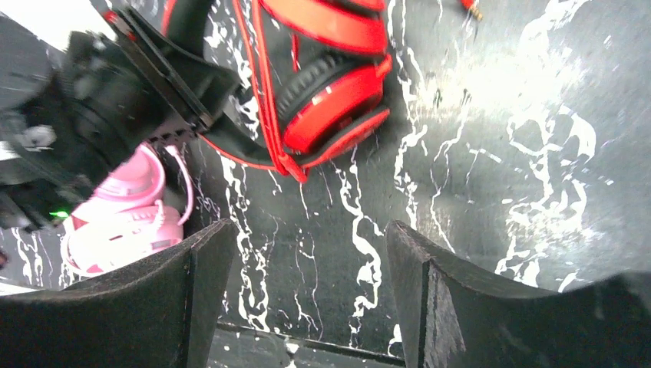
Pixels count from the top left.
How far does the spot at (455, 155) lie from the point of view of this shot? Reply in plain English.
26.3 centimetres, roughly.
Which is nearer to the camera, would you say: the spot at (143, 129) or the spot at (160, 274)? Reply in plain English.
The spot at (160, 274), by the look of it.
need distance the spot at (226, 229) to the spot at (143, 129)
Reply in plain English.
My estimate is 14.0 centimetres.
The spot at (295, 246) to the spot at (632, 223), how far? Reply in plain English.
~26.6 centimetres
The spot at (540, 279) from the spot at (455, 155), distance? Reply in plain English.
Looks like 11.4 centimetres.
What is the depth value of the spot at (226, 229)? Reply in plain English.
Close to 13.9 centimetres.
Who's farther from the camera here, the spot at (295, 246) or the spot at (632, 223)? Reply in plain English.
It would be the spot at (295, 246).
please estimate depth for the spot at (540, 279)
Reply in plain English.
Roughly 25.0 centimetres from the viewpoint.
